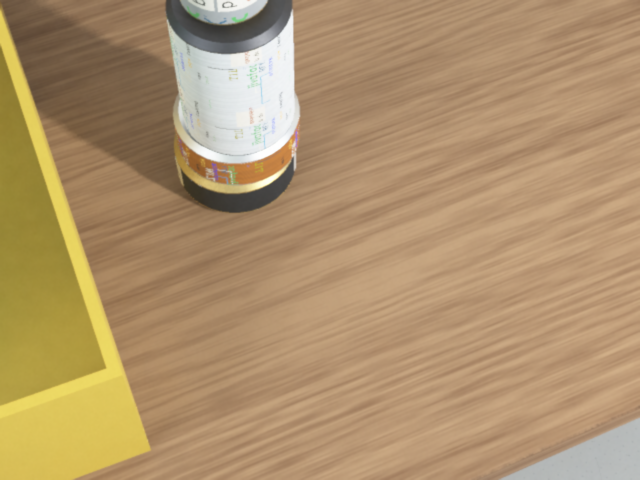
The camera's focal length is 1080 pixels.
How far does the can @ column 235, row 77 lie from the point of view of this shot? Measure in inches. No need to be exact. Return JSON.

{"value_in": 25}

How far does point column 555, row 394 lie from the point of view of this shot? Measure in inches. No need to be exact. Return JSON.

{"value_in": 27}

How far does point column 36, row 471 lie from the point of view of this shot? Measure in inches. No need to be exact. Return JSON.

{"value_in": 25}

How far does point column 6, row 344 lie from the point of view of this shot? Measure in inches. No need to be exact. Return JSON.

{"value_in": 28}

How far does point column 344, row 235 lie from the point of view of this shot? Measure in inches. No need to be exact. Return JSON.

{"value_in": 30}

